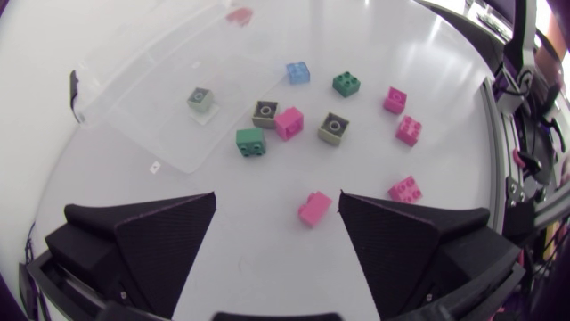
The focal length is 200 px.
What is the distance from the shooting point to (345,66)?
0.329 m

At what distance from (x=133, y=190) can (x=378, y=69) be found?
467 millimetres

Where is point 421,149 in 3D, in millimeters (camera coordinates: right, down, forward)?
(209, 6, 237)

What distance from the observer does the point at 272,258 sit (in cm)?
19.5

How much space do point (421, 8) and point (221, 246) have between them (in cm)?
97.0

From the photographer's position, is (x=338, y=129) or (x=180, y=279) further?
(x=338, y=129)

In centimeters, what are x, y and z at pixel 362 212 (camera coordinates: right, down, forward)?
(3.7, 2.9, 7.8)

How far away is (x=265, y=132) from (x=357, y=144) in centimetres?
12.5

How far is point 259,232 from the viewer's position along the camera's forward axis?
0.211 meters

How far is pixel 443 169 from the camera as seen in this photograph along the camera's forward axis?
0.711ft

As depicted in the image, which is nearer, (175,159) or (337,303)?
(337,303)

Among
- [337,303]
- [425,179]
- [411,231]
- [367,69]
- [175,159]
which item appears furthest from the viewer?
[367,69]

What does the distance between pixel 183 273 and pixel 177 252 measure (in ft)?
0.040

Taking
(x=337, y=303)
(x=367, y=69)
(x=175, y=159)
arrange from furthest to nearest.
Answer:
(x=367, y=69)
(x=175, y=159)
(x=337, y=303)

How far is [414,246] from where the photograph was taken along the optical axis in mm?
43

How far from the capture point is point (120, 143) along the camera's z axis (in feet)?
0.983

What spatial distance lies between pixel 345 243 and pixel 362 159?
10.8cm

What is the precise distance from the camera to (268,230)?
0.692 ft

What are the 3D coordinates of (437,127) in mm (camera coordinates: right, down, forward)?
(260, -28, 250)

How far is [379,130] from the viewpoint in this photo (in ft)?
0.849

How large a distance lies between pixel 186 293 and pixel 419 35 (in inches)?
28.45

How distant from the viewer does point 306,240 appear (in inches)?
7.94

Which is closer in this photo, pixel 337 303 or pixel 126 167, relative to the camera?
pixel 337 303
